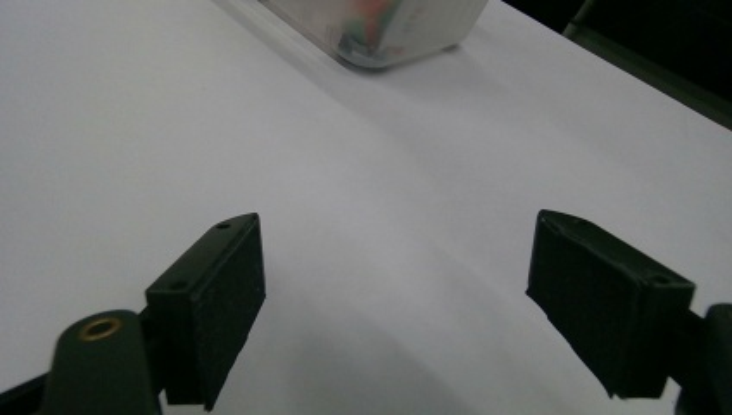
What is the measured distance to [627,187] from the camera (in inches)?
9.10

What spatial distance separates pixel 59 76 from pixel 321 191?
0.423 feet

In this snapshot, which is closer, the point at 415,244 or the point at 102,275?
the point at 102,275

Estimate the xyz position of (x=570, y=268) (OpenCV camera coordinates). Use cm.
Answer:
(4.5, 1.3, 8.2)

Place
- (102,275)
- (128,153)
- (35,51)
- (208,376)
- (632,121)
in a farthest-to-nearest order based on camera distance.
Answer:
(632,121) → (35,51) → (128,153) → (102,275) → (208,376)

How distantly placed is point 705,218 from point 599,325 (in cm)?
22.8

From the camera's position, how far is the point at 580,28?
1442 mm

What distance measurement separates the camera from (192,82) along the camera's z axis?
0.19 meters

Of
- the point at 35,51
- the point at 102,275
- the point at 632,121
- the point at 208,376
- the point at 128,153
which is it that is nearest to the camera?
the point at 208,376

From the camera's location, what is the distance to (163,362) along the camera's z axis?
6.4 cm

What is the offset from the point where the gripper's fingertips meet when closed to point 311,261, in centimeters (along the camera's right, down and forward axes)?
(-2.9, 1.3, 2.6)

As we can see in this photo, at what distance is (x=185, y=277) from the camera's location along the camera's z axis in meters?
0.07

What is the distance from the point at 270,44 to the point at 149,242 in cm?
15.3

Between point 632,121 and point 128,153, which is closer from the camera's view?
point 128,153

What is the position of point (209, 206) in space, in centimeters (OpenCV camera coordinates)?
(-5.9, 0.0, 14.3)

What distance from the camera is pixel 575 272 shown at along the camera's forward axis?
80 millimetres

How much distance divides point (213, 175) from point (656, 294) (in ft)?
0.48

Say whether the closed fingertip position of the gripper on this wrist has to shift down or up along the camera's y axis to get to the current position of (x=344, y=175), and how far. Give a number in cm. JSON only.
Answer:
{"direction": "up", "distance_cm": 2.1}

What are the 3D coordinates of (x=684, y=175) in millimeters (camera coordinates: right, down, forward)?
(224, -22, 261)

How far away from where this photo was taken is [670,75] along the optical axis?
136.9 cm

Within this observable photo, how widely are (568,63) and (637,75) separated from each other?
4.710 feet

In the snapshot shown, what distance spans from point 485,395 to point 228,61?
20.2 centimetres

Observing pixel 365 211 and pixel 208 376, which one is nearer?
pixel 208 376

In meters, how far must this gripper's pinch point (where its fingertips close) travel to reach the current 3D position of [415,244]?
0.05

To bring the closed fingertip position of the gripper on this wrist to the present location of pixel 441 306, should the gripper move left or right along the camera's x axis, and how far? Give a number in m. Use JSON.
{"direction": "right", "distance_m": 0.020}

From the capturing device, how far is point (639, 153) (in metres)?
0.26

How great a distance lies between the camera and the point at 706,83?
4.594ft
